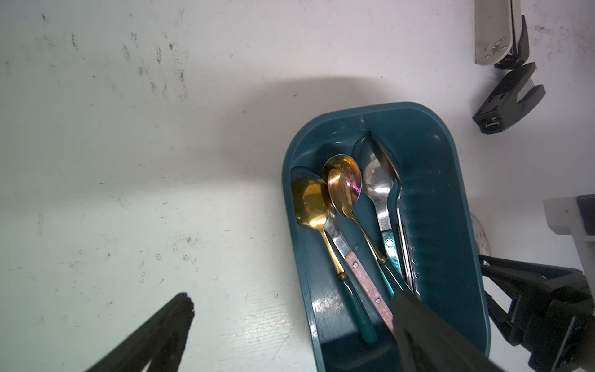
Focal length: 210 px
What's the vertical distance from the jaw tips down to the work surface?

117 millimeters

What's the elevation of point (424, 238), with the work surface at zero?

21 millimeters

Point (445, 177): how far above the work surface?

55 millimeters

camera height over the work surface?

212 millimeters

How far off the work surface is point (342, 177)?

29 millimeters

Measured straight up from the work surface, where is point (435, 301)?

22 millimeters

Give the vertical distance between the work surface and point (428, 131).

58 millimeters

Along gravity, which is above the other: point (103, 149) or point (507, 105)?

Point (507, 105)

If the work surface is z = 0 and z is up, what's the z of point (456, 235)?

55 millimeters

